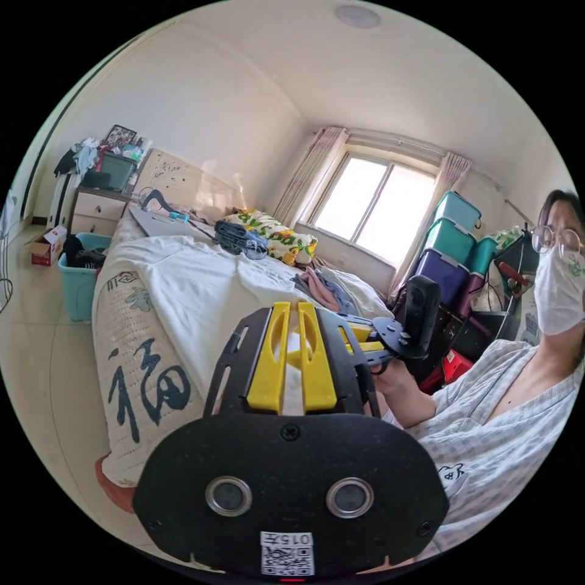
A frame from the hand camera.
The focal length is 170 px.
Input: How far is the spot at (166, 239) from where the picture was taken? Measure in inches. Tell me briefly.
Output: The spot at (166, 239) sits 16.8 in from the camera.
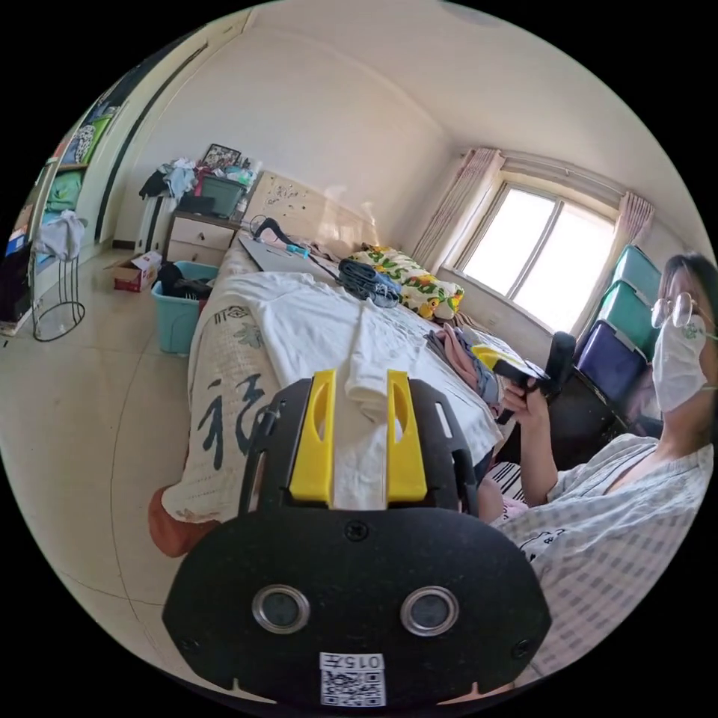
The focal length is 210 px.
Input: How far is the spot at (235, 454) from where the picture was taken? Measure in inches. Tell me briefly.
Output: The spot at (235, 454) sits 5.9 in from the camera.
